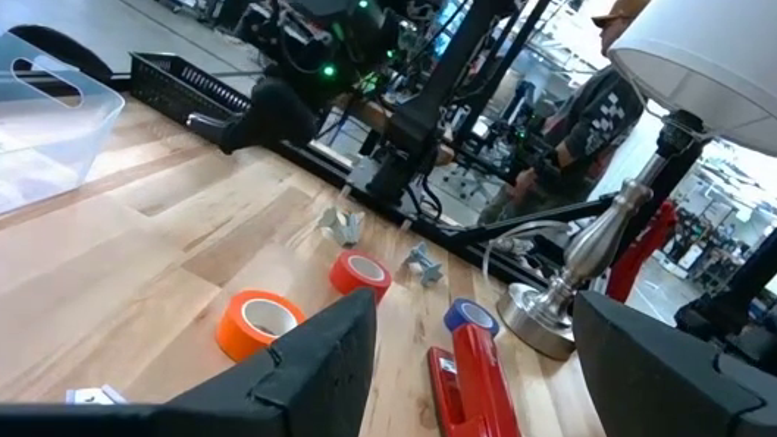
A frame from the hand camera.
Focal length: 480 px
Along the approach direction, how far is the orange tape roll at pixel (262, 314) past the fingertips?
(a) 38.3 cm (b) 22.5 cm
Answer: b
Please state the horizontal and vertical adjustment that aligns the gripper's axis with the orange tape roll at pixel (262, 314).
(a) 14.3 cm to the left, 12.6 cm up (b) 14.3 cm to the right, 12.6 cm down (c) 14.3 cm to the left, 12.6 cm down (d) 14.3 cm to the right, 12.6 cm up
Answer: c
